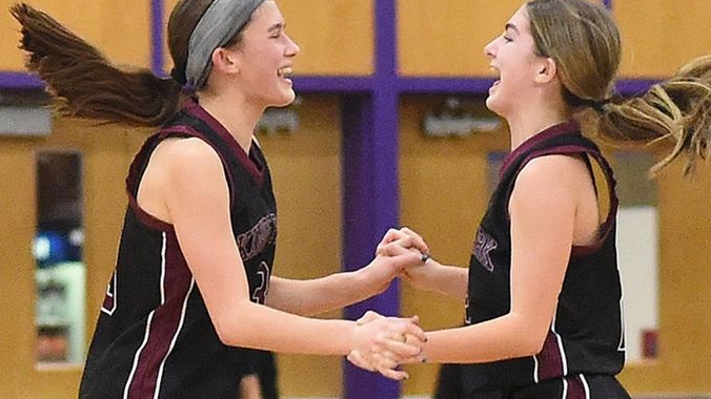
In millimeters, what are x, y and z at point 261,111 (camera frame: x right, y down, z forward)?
(-171, -160, 5317)

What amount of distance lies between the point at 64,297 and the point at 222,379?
5.76m

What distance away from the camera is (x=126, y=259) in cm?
501

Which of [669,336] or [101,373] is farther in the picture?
[669,336]

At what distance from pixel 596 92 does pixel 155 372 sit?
0.97 meters

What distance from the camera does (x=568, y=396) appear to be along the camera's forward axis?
503 cm

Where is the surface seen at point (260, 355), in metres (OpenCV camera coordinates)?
(-0.17, 0.28, 5.29)

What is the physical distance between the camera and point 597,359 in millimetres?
5097

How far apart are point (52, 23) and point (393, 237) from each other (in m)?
1.08

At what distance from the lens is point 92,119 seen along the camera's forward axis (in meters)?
5.22

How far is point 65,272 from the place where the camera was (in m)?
10.7

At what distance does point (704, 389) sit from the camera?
1154cm

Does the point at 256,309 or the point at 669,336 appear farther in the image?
the point at 669,336

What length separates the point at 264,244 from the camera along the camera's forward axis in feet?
16.9

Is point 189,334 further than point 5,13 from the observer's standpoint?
No

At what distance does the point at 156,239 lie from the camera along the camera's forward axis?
495 cm

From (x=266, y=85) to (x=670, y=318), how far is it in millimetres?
6463

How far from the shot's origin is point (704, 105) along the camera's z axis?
17.2 feet

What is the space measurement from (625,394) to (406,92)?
220 inches

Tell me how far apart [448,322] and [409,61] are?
1.13 meters

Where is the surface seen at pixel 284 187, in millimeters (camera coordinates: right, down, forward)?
(-270, -46, 11103)
